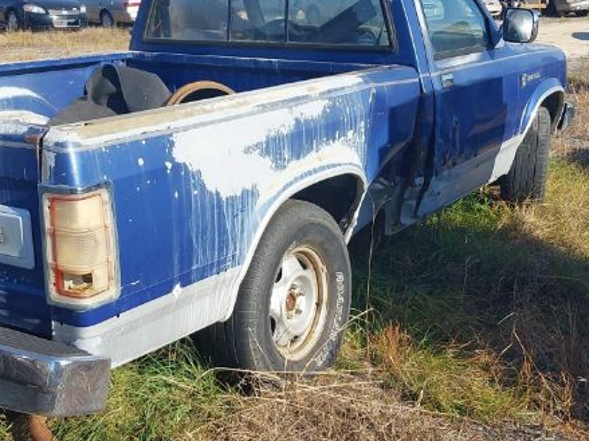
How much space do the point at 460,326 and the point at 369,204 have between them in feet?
2.70

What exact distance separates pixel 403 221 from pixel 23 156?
247 cm

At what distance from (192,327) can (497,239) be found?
306 centimetres

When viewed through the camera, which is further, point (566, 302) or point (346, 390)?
point (566, 302)

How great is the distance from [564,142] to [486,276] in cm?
447

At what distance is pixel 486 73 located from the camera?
200 inches

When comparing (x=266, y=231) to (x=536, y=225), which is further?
(x=536, y=225)

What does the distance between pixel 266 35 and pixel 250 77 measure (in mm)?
266

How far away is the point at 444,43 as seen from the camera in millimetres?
4871

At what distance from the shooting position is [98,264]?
103 inches

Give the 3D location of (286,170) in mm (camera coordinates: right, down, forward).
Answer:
(-33, -193, 3437)

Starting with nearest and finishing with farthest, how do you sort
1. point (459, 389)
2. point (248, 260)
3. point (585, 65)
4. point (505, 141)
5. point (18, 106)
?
1. point (248, 260)
2. point (459, 389)
3. point (18, 106)
4. point (505, 141)
5. point (585, 65)

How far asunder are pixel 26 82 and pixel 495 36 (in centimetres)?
277

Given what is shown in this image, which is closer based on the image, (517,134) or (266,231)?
(266,231)

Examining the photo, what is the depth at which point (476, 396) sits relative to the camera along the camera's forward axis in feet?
12.7

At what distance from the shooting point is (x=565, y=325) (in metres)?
4.56

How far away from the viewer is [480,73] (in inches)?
198

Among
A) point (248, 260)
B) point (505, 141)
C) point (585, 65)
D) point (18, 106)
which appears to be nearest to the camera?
point (248, 260)

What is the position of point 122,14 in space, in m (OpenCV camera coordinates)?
(-4.45, -5.37, 22.62)

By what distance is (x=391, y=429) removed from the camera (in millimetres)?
3511

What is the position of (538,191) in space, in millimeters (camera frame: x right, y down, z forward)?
(1711, -210, 6380)

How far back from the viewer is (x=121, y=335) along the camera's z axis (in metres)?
2.80

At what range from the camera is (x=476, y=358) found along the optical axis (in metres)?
4.18
